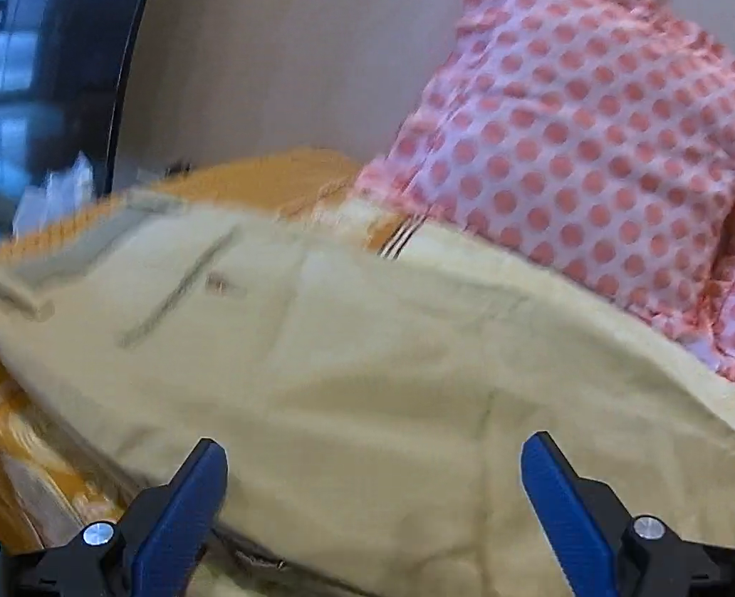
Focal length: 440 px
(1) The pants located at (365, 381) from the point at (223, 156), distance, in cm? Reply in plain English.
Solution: Just about 67.9 centimetres.
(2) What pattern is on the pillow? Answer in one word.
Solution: Dots
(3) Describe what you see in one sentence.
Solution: A pale khaki garment that looks like a pair of pants is spread out on a bed with a yellow and cream cover, with a frilly pink pillow behind it and a dark, glossy screen-like object at the upper left.
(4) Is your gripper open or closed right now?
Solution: My gripper is open.
